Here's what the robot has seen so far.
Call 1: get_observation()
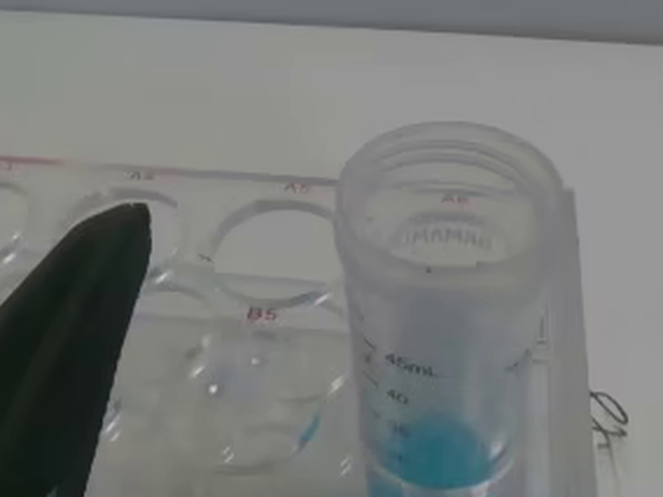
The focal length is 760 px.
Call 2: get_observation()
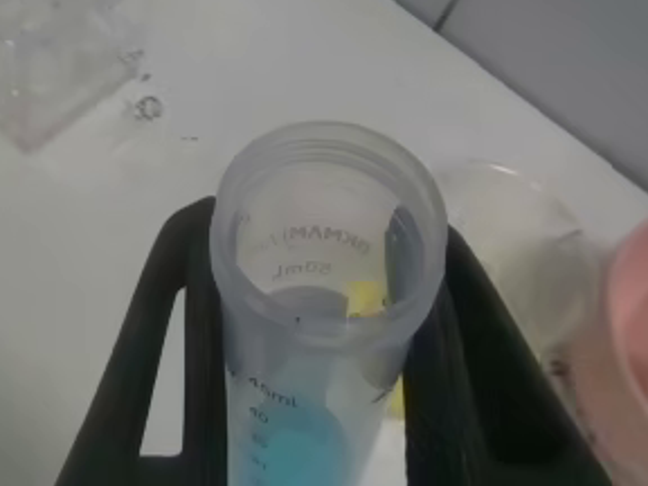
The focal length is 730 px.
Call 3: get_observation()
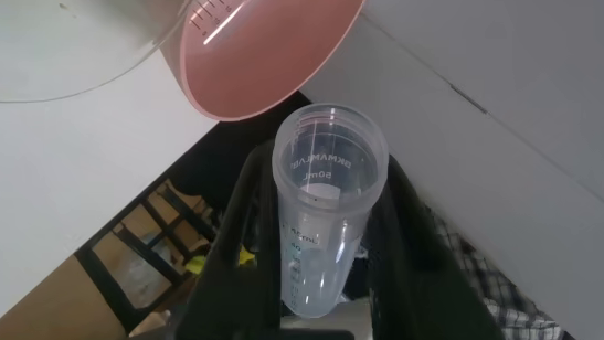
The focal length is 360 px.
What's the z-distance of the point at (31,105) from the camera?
0.202 meters from the camera.
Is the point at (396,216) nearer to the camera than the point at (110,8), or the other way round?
The closer one is the point at (396,216).
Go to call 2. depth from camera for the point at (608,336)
Maybe 0.322 meters.
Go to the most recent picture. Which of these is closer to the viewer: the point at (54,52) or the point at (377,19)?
Should be the point at (54,52).
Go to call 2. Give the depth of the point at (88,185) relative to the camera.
About 0.356 meters.
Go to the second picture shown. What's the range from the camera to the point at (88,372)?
Looks like 0.311 meters.
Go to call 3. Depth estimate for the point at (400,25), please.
0.366 meters, roughly.
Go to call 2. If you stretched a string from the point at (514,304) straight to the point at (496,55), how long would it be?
Best guess: 0.172 meters.
